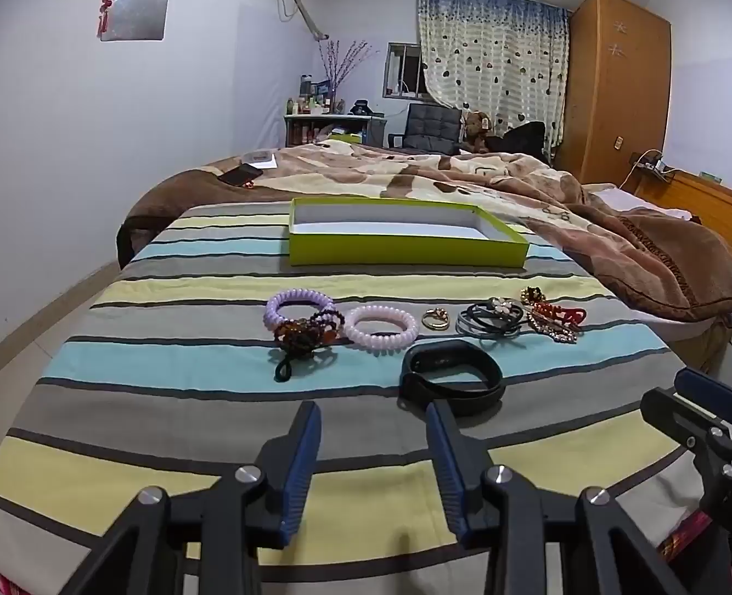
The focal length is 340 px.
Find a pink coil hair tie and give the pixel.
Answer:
[381, 326]

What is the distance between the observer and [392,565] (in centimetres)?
10.3

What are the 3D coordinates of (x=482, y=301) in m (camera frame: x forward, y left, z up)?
(0.300, -0.108, -0.002)

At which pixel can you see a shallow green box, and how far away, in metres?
(404,250), 0.345 metres

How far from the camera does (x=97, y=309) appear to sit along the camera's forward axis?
239 millimetres

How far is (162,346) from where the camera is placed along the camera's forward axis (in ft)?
0.687

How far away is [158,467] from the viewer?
0.128 m

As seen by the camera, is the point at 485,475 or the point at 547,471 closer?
the point at 485,475

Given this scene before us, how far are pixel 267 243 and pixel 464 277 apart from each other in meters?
0.225

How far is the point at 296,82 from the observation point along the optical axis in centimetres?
240.8

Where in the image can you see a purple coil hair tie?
(297, 304)

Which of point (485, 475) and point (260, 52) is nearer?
point (485, 475)

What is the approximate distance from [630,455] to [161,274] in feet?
1.402

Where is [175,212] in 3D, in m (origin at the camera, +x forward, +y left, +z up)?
(0.745, 0.483, 0.223)

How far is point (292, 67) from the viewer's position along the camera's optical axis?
227.5 centimetres

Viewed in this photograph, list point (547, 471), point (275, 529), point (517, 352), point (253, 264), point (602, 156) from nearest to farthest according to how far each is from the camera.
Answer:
point (275, 529), point (547, 471), point (517, 352), point (253, 264), point (602, 156)

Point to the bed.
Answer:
(168, 340)

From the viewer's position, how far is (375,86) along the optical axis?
2.532 metres

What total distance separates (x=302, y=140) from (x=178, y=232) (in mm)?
2525

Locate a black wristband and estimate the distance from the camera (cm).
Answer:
[454,377], 20.7 cm

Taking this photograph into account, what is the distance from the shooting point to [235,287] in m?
0.288

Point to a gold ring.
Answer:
(435,318)

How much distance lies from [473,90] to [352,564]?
116.52 inches
